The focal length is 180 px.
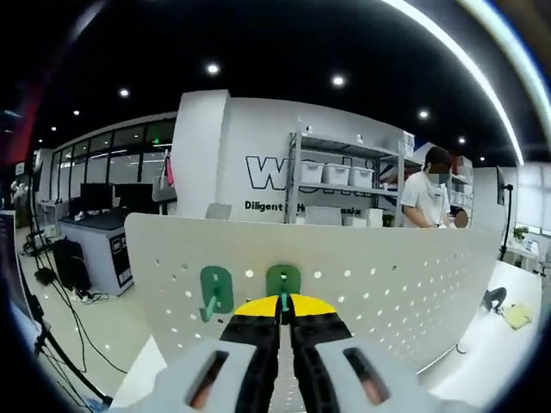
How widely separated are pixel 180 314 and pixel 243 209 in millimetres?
2449

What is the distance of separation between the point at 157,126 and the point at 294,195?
294.1 centimetres

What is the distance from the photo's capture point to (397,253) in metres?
0.138

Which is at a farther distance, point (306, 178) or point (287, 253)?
point (306, 178)

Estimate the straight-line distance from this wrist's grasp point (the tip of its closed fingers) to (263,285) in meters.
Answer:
0.013

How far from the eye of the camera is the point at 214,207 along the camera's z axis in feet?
7.029

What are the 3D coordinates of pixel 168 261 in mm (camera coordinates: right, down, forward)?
(-89, 41, 121)

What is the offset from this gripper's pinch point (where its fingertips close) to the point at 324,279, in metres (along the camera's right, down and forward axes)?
(0.037, 0.003, 0.009)

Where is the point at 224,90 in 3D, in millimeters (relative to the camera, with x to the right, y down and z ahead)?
(-789, -1689, 2072)

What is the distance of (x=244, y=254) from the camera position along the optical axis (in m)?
0.125

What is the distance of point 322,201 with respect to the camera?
263.3 centimetres

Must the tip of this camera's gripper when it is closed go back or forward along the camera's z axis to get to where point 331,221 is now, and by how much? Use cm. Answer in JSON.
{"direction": "forward", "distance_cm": 196.8}

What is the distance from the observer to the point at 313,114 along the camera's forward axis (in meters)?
2.514

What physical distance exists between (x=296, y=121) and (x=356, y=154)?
1026mm

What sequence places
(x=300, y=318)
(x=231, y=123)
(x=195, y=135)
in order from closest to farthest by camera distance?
1. (x=300, y=318)
2. (x=195, y=135)
3. (x=231, y=123)

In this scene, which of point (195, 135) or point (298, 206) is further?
point (298, 206)

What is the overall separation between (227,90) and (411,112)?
3172 mm

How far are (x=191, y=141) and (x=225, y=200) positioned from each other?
97.3 centimetres

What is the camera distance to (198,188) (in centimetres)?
217.8

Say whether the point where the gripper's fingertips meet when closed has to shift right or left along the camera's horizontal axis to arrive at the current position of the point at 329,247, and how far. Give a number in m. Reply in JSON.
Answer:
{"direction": "right", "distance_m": 0.039}

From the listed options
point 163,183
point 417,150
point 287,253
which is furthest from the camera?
point 417,150

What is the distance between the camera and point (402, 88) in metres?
1.808

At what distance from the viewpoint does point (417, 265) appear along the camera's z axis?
0.143m

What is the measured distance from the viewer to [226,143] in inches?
95.23

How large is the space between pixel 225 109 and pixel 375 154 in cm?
223.1

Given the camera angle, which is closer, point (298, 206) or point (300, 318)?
point (300, 318)

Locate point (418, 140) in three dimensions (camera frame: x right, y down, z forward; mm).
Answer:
(2905, -1469, 2786)
